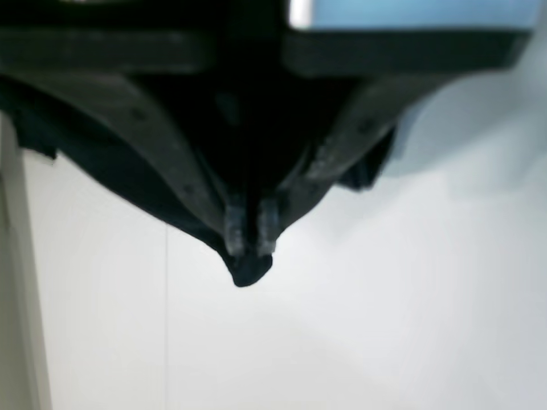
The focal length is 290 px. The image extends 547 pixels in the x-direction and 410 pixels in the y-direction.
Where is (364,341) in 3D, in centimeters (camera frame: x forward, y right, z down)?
(18.3, 5.4, 8.1)

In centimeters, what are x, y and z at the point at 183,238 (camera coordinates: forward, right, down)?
(26.9, -8.5, 3.3)

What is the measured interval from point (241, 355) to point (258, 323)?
0.124 ft

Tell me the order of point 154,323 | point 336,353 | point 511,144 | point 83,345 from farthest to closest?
point 83,345, point 154,323, point 336,353, point 511,144

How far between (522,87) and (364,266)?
0.105 metres

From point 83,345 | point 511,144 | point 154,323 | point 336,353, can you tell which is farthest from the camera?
point 83,345

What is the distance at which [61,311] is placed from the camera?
50.9cm

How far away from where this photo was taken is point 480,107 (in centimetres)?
13.3

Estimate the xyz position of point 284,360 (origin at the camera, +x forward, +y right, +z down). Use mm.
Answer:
(221, 7, 115)

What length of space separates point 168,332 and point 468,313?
26.6 centimetres

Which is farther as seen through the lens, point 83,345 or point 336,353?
point 83,345

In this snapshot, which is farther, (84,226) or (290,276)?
(84,226)

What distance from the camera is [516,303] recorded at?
139mm

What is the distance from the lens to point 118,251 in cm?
34.9

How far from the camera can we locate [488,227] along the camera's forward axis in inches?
5.52

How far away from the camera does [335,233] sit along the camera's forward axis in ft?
0.592

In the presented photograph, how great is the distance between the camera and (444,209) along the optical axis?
0.487ft

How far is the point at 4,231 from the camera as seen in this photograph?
64.0 cm

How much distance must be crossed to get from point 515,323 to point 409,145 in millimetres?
90

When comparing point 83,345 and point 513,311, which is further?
point 83,345

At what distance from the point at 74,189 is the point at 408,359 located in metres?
0.420

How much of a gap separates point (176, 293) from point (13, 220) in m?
0.547

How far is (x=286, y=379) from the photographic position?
22.2 centimetres
